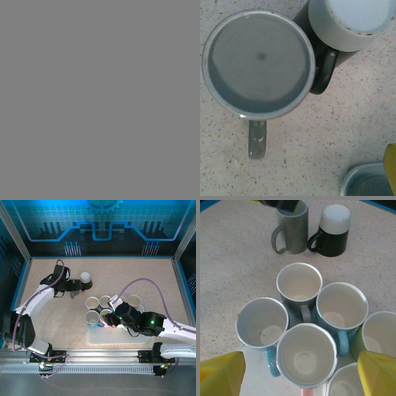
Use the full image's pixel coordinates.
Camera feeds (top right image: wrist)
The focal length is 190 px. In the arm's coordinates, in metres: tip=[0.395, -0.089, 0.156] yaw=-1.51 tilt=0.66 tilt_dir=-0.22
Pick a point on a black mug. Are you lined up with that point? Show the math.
Black mug: pixel (351, 8)
Spot straight below the gripper: (271, 137)
Gap right in the picture ≈ 0.062 m
Gap up in the picture ≈ 0.104 m
Picture right, in the arm's axes = (cos(yaw), sin(yaw)) = (cos(-1.51), sin(-1.51)) = (0.061, -0.998)
Picture up, in the arm's axes = (-sin(yaw), cos(yaw)) = (0.998, 0.061)
Move = gap right × picture right + gap up × picture up = 0.062 × (0.061, -0.998) + 0.104 × (0.998, 0.061) = (0.108, -0.056) m
Target = tip + move = (0.395, -0.089) + (0.108, -0.056) = (0.503, -0.145) m
Distance to move = √(0.108² + (-0.056)²) = 0.122 m
Lined up (within 0.02 m)? 0.122 ≥ 0.02, so no
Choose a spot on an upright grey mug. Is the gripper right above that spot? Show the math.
Upright grey mug: pixel (259, 62)
Spot straight below the gripper: (271, 137)
Gap right in the picture ≈ -0.013 m
Gap up in the picture ≈ 0.052 m
Picture right, in the arm's axes = (cos(yaw), sin(yaw)) = (cos(-1.51), sin(-1.51)) = (0.061, -0.998)
Picture up, in the arm's axes = (-sin(yaw), cos(yaw)) = (0.998, 0.061)
Move = gap right × picture right + gap up × picture up = -0.013 × (0.061, -0.998) + 0.052 × (0.998, 0.061) = (0.051, 0.016) m
Target = tip + move = (0.395, -0.089) + (0.051, 0.016) = (0.446, -0.073) m
Distance to move = √(0.051² + 0.016²) = 0.053 m
Lined up (within 0.02 m)? 0.053 ≥ 0.02, so no
